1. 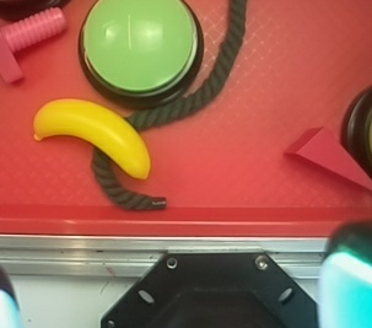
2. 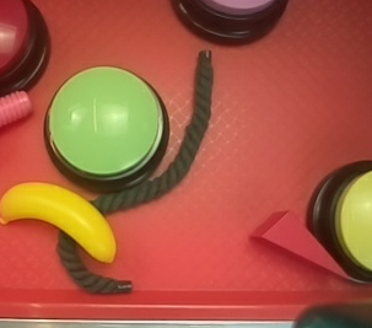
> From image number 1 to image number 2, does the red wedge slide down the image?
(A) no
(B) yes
B
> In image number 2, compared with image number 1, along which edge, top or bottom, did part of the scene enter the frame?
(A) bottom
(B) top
B
